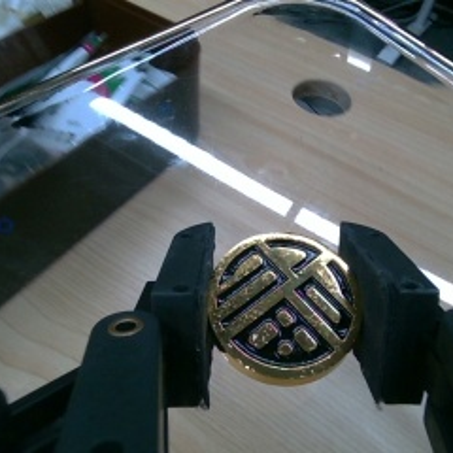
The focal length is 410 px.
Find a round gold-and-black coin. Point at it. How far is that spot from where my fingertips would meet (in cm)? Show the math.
Where the fingertips would meet: at (275, 250), depth: about 11.2 cm
Round gold-and-black coin: at (284, 314), depth: about 8.3 cm
Forward = object depth - fingertip depth = 8.3 - 11.2 = -2.9 cm
Right of the fingertips: about 0.0 cm
Down from the fingertips: about 1.1 cm
Distance = sqrt(forward^2 + right^2 + down^2) = sqrt((-2.9)^2 + 0.0^2 + 1.1^2) = 3.1 cm
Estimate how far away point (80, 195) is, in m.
0.219
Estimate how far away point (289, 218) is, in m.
0.263
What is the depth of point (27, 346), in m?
0.202
